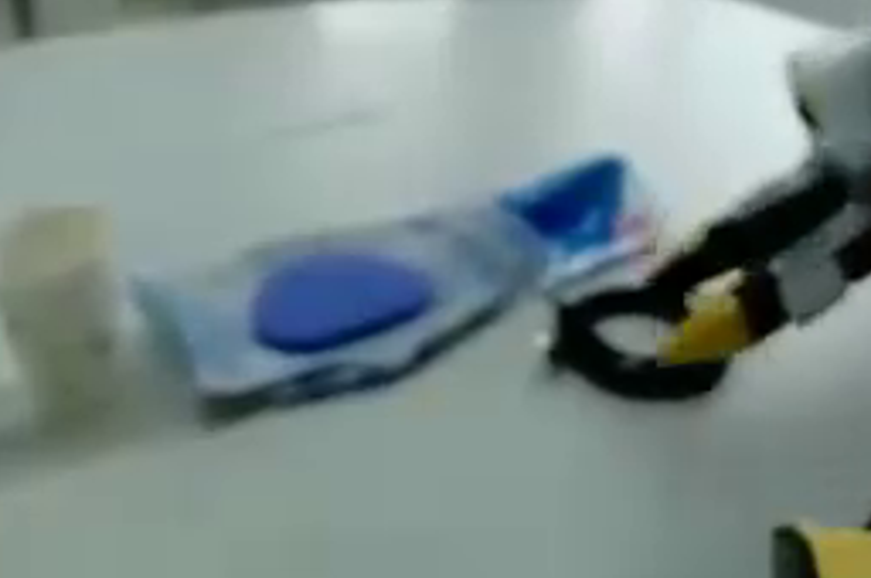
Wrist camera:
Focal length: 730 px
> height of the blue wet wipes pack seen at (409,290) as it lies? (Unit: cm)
Its top is 2.5 cm up.
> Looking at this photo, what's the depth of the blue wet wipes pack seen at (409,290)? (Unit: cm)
About 41.9 cm from the camera.
